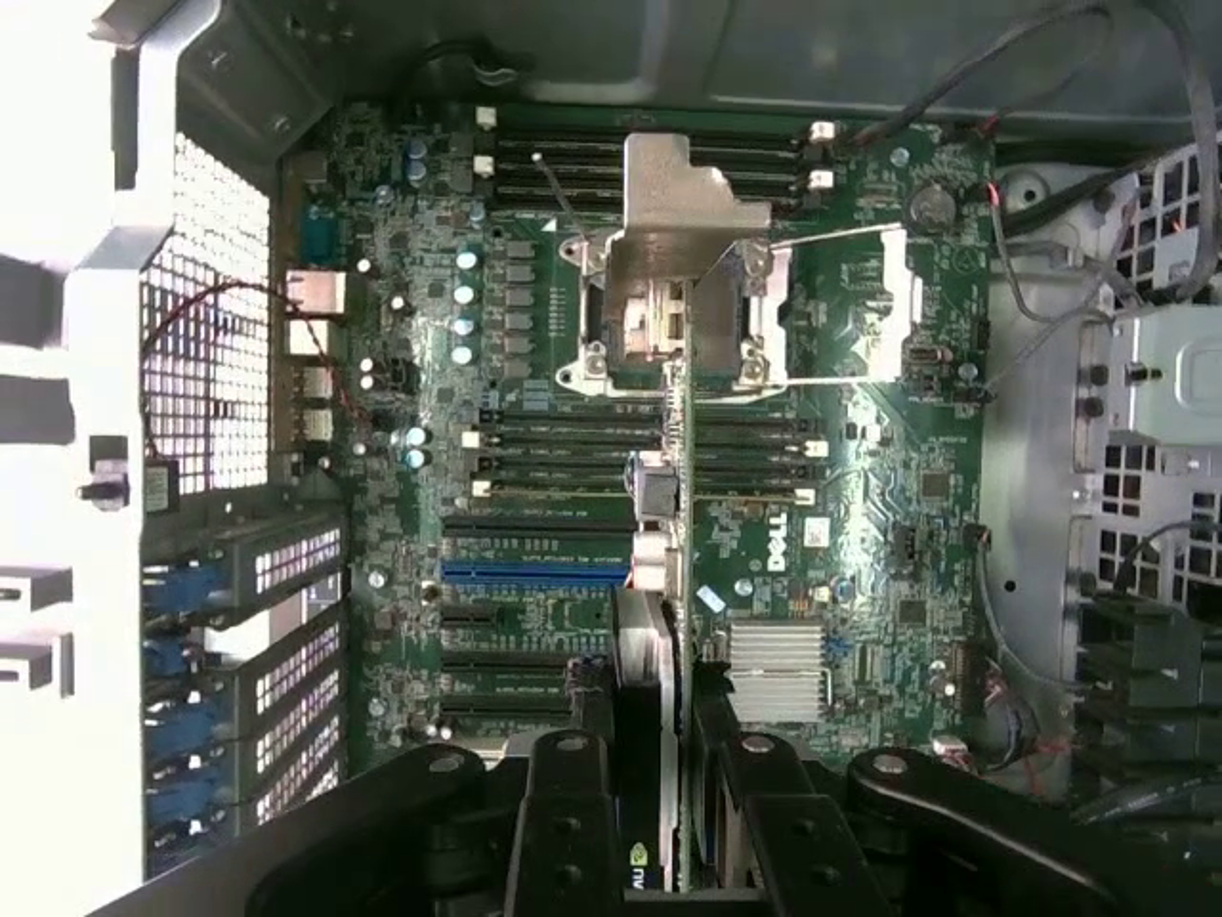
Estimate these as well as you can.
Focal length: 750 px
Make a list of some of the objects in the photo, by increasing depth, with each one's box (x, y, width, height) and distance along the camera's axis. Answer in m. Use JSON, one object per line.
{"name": "black cable", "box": [1071, 772, 151, 51], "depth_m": 0.267}
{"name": "black cable", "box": [390, 38, 126, 75], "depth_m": 0.291}
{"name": "black cable", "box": [1113, 520, 109, 74], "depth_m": 0.323}
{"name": "green computer motherboard", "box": [309, 105, 682, 667], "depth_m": 0.331}
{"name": "silver heatsink", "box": [729, 621, 98, 103], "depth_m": 0.337}
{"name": "black cable", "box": [980, 661, 59, 113], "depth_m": 0.342}
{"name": "black cable", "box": [1002, 153, 155, 86], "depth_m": 0.347}

